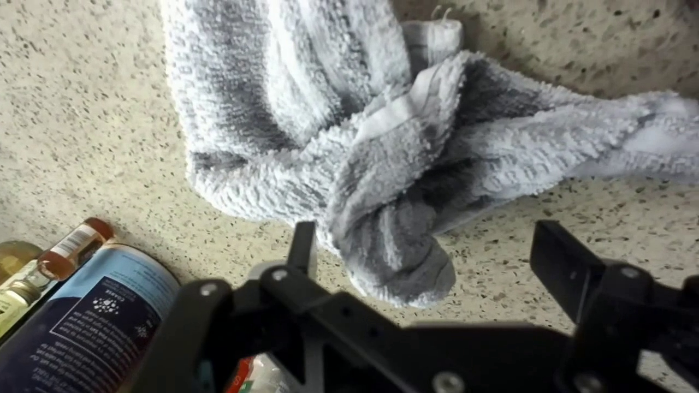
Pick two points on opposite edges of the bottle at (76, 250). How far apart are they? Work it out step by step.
Physical size ≈ 2.4 cm
Endpoints: (65, 237), (85, 261)
Size in the image = √((85 − 65)² + (261 − 237)²) = 31 px
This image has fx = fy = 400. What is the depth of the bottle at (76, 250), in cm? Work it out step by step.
Depth = focal length × physical size ÷ size in the image = 400 × 2.4 ÷ 31 = 31.0 cm
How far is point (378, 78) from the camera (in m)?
0.165
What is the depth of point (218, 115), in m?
0.191
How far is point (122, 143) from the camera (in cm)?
26.6
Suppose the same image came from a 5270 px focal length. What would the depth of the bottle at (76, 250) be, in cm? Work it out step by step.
Depth = focal length × physical size ÷ size in the image = 5270 × 2.4 ÷ 31 = 408.0 cm
